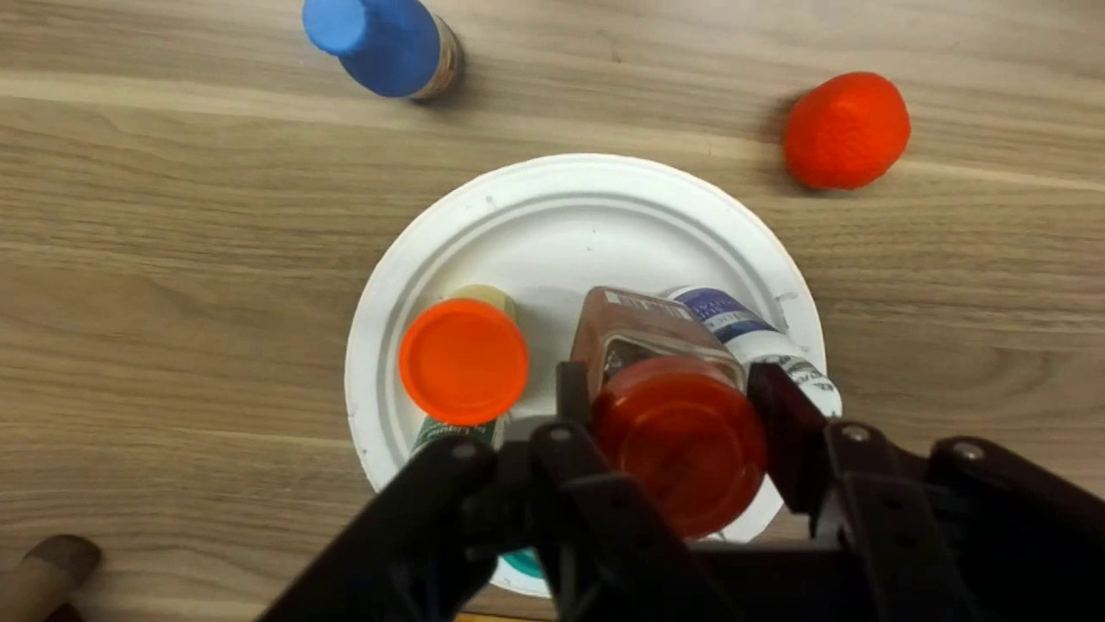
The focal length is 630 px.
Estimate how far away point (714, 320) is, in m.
0.245
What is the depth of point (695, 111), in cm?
27.2
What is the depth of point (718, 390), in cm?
14.5
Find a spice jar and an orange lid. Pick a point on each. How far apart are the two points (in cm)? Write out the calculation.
Spice jar: pixel (677, 433), depth: about 14.4 cm
Orange lid: pixel (462, 351), depth: about 24.6 cm
Difference in the image plane: about 6.5 cm
Depth difference = 24.6 - 14.4 = 10.2 cm
Distance = sqrt(difference in the image plane^2 + depth difference^2) = sqrt(6.5^2 + 10.2^2) = 12.1 cm
